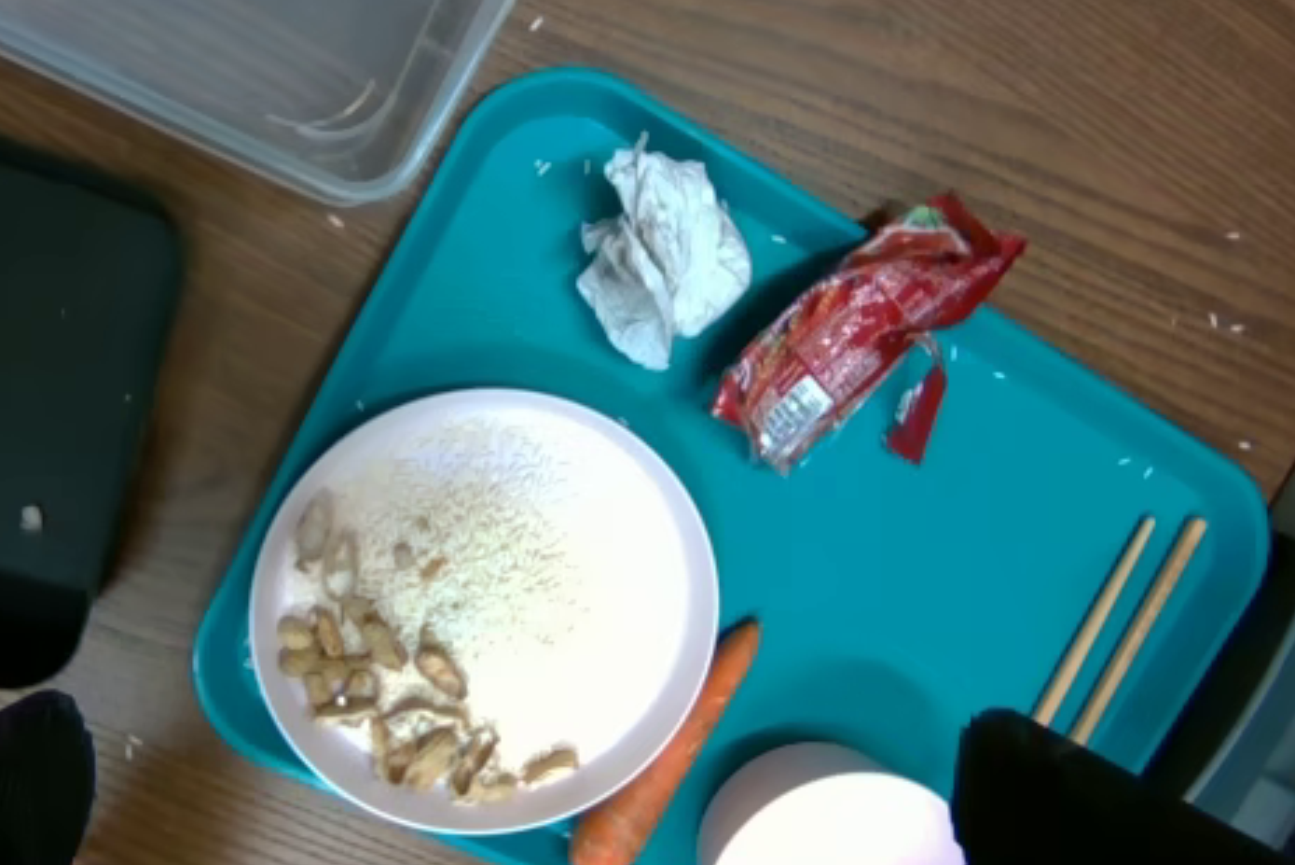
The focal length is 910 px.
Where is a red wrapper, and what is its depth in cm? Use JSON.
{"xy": [910, 281], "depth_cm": 35.3}
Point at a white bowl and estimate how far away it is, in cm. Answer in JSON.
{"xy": [650, 527], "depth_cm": 37.1}
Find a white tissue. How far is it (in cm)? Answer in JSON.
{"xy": [664, 281], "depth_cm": 32.8}
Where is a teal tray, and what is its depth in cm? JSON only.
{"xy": [910, 572], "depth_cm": 40.1}
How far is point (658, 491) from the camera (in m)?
0.364
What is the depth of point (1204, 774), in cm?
40.4
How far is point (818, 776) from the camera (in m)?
0.366
